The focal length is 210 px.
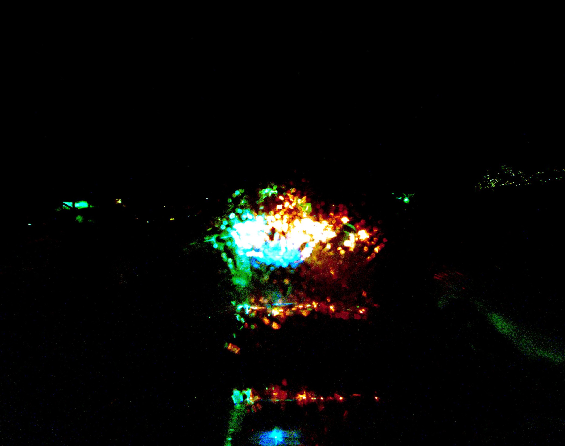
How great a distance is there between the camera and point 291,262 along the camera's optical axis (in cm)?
617

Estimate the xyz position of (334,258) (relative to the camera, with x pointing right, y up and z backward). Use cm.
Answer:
(220, -164, -960)

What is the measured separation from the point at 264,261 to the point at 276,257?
40cm

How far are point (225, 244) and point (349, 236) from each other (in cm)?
938

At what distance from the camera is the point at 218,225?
34.3 m

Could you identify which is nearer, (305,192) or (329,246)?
(329,246)

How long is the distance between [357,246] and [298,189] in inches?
1609

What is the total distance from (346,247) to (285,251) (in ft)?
16.2

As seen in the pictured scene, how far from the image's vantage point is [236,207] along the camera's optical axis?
15.8m

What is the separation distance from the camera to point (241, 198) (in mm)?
15895

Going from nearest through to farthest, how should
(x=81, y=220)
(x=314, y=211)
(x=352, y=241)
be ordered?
(x=81, y=220)
(x=352, y=241)
(x=314, y=211)

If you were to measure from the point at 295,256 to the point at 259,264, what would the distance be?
1.09m

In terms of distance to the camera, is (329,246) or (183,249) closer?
(329,246)

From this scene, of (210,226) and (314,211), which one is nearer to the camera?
(210,226)

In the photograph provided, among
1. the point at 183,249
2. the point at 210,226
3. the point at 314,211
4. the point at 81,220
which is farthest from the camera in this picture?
the point at 314,211

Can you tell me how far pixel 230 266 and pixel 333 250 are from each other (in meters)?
5.20

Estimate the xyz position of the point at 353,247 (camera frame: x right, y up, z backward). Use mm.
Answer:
(3228, -1208, -10260)

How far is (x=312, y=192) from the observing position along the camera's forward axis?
164 ft

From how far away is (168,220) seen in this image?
1893cm

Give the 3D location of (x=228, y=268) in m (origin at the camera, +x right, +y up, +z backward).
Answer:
(-1.95, -1.56, -7.14)

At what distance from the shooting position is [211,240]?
66.8 ft

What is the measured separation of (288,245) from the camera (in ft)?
20.5

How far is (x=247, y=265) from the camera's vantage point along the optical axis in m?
6.20
